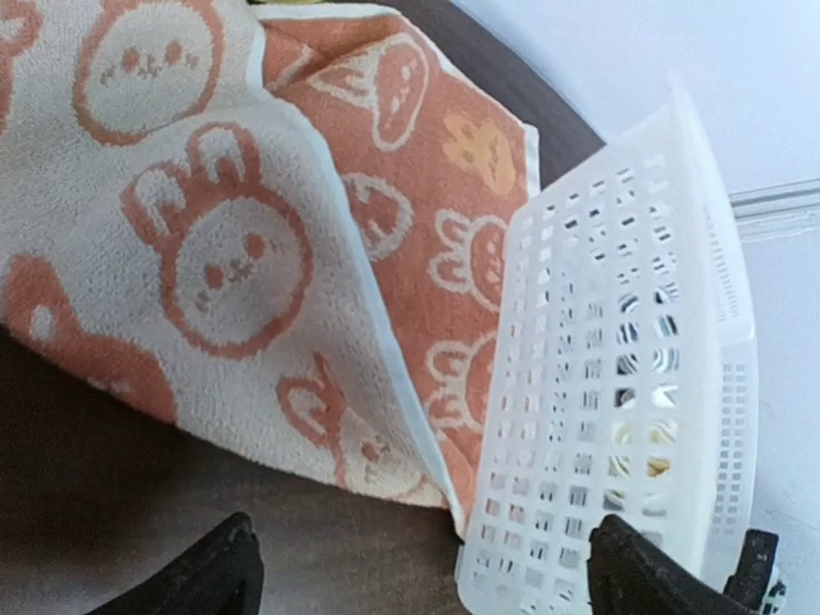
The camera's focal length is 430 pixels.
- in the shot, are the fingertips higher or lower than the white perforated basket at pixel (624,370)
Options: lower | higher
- lower
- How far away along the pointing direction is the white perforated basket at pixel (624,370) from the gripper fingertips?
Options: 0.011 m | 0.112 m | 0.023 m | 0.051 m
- 0.051 m
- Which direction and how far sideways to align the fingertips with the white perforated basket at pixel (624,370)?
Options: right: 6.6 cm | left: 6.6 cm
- right: 6.6 cm
